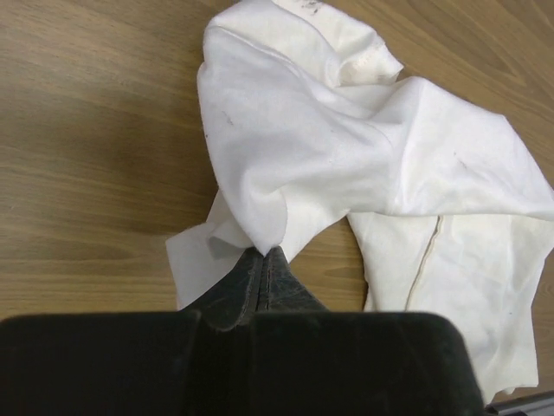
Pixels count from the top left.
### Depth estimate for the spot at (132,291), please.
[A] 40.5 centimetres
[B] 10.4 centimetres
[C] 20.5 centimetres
[C] 20.5 centimetres

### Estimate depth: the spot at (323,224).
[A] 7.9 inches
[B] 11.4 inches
[A] 7.9 inches

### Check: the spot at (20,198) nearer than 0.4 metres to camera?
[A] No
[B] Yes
[B] Yes

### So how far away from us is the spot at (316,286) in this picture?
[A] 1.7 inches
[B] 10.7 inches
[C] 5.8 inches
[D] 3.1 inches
[B] 10.7 inches

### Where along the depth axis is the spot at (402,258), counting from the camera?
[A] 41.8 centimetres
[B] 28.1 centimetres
[B] 28.1 centimetres

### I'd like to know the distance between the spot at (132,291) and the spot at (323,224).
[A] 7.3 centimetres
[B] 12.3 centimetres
[B] 12.3 centimetres

